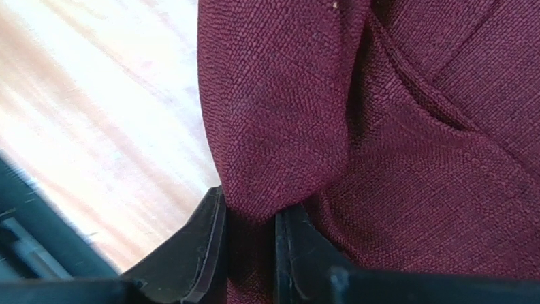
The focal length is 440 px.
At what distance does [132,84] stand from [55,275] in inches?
4.05

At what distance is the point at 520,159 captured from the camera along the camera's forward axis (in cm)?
13.8

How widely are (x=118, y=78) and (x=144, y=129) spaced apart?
0.071ft

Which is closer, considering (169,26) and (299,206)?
(299,206)

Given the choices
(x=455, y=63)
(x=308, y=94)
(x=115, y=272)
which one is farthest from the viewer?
(x=115, y=272)

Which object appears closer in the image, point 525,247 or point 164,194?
point 525,247

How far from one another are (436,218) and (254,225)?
0.06 meters

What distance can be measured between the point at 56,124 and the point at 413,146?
0.14 meters

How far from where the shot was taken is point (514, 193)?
13.9 cm

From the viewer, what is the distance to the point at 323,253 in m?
0.09

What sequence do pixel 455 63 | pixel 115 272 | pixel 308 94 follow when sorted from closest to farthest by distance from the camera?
pixel 308 94, pixel 455 63, pixel 115 272

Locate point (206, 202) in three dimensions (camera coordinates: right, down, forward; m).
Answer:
(-0.019, 0.015, 0.131)

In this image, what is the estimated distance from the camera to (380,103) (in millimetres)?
139

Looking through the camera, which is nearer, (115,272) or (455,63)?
(455,63)

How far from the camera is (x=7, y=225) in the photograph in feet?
0.67

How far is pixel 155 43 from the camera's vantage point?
0.16 m

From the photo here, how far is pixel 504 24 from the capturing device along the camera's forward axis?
0.13 meters

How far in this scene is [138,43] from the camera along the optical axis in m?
0.16

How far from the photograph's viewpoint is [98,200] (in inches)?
6.92

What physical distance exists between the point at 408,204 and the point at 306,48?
0.07m

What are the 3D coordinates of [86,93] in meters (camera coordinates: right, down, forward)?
(-0.072, -0.023, 0.168)

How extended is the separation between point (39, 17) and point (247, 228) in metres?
0.12

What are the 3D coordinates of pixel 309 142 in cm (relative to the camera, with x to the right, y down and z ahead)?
(1.0, -0.3, 11.9)
